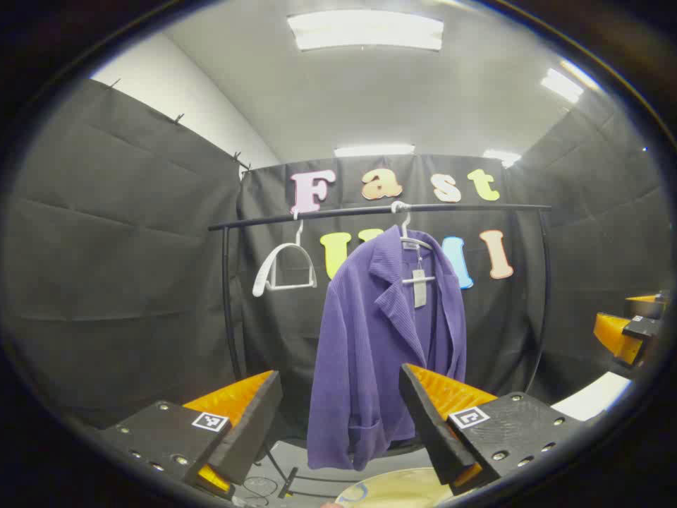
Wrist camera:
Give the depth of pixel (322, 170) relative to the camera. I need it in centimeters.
~134.8 cm

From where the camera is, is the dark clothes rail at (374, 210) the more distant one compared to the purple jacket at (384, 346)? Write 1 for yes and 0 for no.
1

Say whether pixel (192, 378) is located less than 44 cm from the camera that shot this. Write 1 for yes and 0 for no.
0

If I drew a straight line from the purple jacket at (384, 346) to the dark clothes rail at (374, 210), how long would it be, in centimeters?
~33.1 cm

